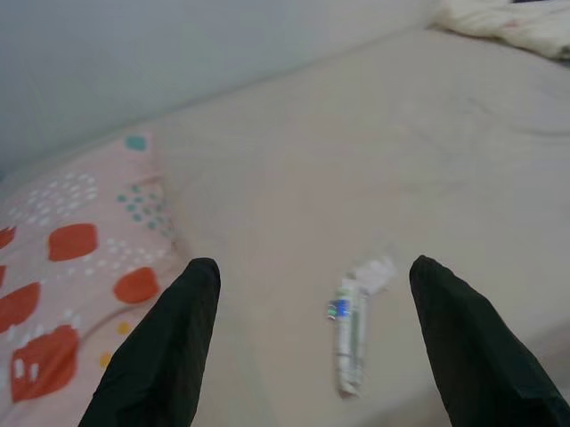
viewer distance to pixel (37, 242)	45.1 centimeters
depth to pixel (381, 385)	40.9 centimeters
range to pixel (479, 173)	59.8 centimeters
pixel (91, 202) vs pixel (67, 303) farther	pixel (91, 202)
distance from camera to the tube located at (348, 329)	44.8 centimeters
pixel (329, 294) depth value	49.2 centimeters
